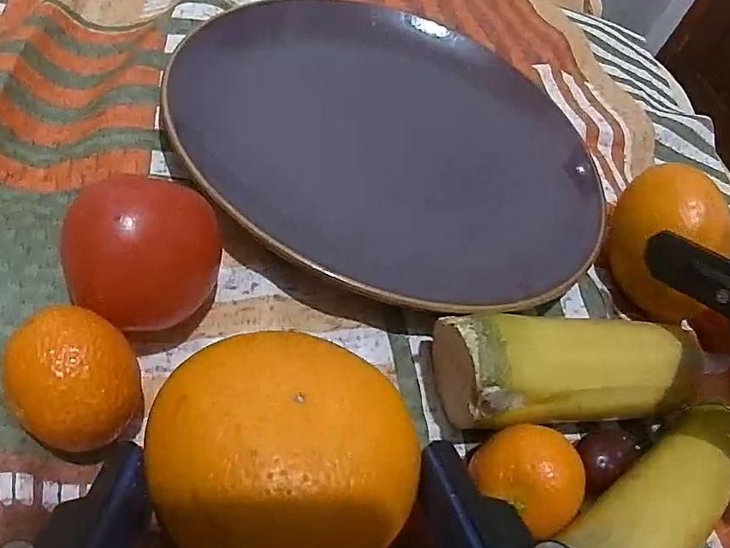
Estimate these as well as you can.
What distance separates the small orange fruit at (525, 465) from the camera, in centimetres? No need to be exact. About 12 cm.
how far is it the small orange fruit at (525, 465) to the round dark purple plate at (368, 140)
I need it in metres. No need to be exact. About 0.14 m.
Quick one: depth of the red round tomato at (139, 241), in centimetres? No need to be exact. About 13 cm.
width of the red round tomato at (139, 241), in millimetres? About 45 mm.
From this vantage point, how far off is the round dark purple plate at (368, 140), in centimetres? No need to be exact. About 21 cm.
